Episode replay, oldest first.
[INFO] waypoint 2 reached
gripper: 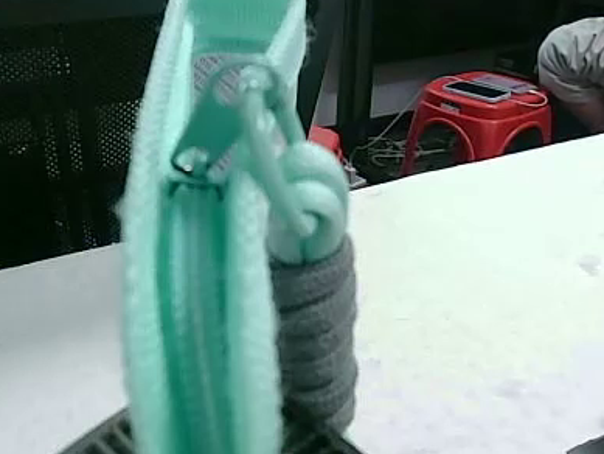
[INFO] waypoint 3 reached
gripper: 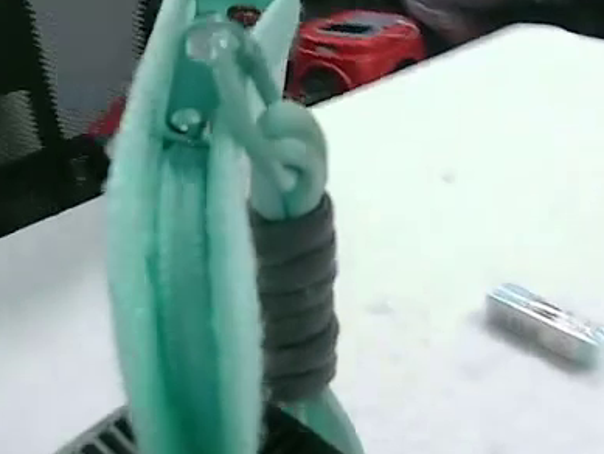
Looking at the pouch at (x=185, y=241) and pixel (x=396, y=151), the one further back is pixel (x=396, y=151).
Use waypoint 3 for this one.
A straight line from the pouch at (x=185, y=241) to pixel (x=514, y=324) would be 12 inches long.
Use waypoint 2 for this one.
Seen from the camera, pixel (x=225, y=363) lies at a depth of 4 inches.
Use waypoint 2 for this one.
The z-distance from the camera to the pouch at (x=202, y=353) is 4 inches.
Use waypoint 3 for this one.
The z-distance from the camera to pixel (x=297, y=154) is 4 inches.
